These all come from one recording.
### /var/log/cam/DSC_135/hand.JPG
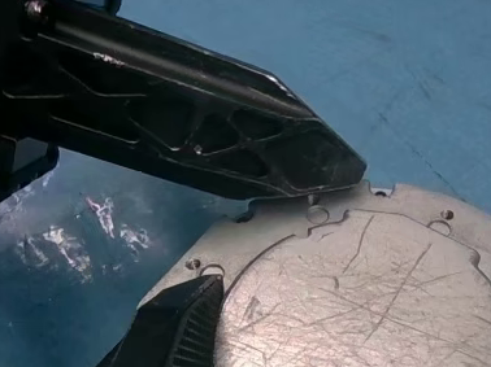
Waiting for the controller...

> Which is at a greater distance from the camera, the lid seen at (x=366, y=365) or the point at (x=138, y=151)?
the point at (x=138, y=151)
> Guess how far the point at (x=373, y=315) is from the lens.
91 millimeters
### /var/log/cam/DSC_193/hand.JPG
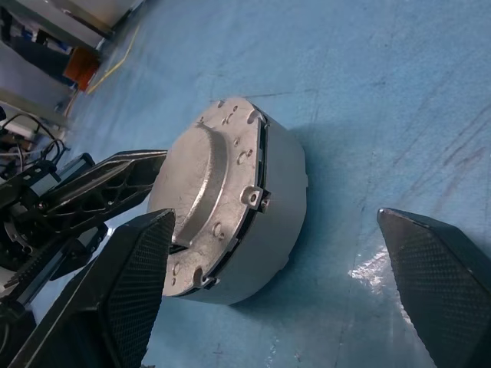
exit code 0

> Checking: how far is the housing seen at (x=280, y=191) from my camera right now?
120 millimeters
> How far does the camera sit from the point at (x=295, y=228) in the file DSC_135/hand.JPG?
110 millimeters
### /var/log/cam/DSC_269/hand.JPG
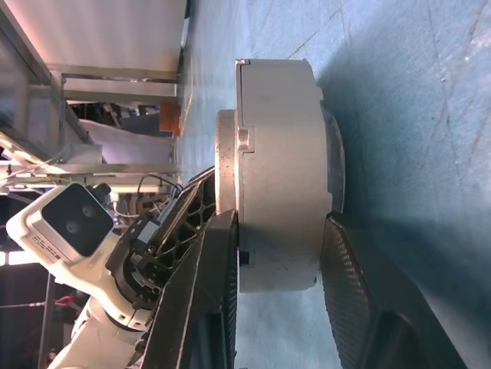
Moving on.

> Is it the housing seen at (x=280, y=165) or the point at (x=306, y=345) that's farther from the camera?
the point at (x=306, y=345)
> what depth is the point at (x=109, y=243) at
202 millimeters
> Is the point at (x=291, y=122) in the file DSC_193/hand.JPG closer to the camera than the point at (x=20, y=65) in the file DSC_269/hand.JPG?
yes
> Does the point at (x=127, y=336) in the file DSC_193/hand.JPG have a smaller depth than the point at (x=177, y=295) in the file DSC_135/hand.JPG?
yes
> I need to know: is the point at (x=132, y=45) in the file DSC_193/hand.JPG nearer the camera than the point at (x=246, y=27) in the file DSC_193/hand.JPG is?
no
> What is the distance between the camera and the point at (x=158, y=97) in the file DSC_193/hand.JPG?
371 millimeters
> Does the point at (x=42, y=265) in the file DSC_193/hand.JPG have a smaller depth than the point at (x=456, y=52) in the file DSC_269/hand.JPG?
no
